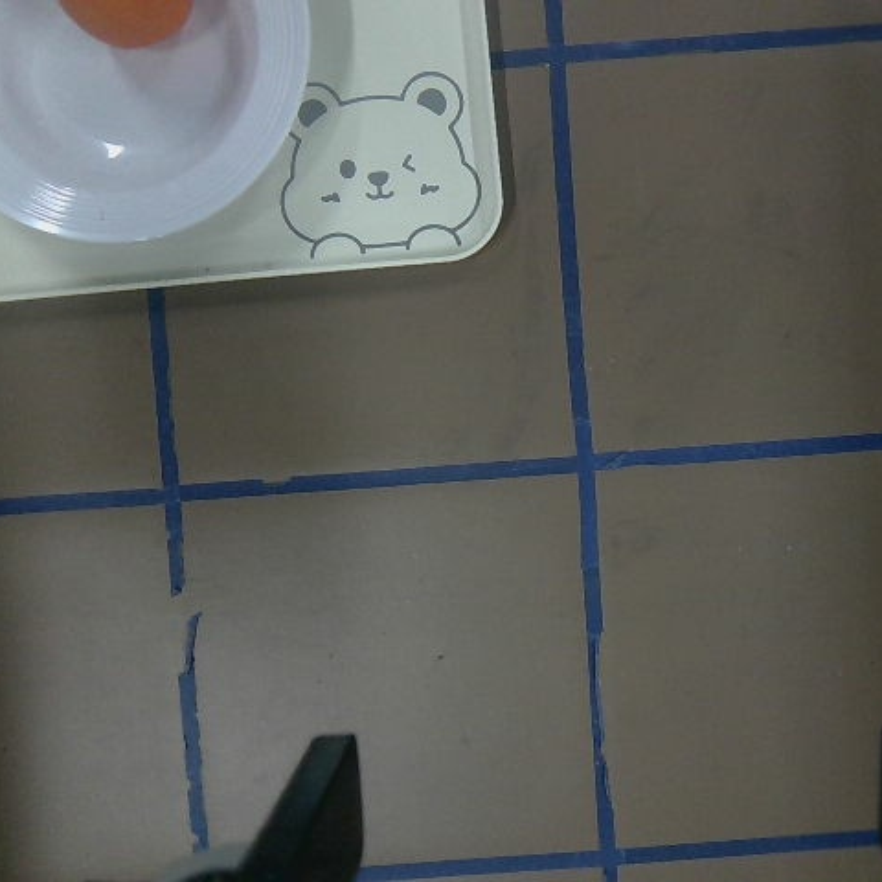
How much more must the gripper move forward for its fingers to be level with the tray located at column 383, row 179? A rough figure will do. Approximately 36cm.
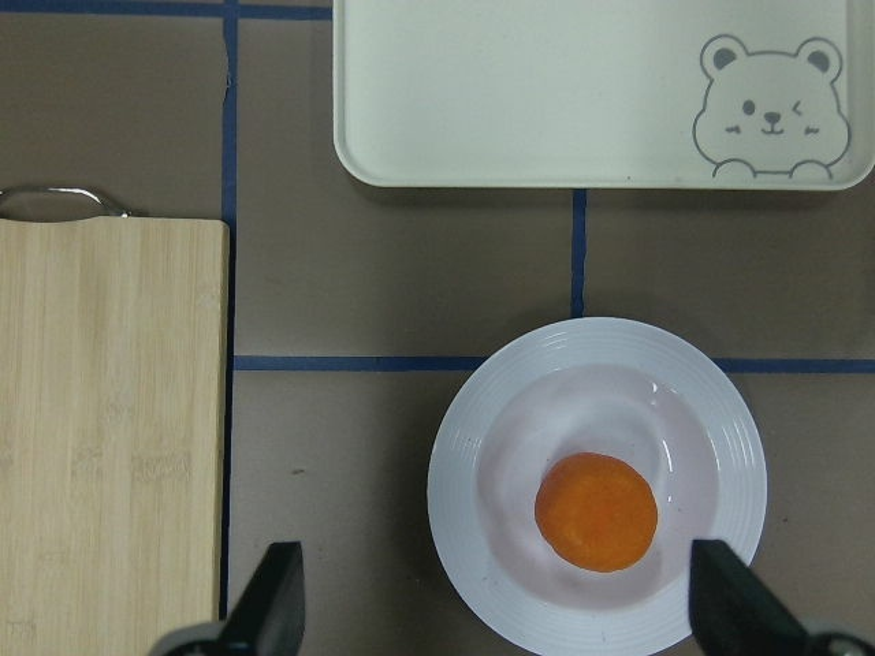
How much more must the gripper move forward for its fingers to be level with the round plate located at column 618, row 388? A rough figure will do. Approximately 29cm.
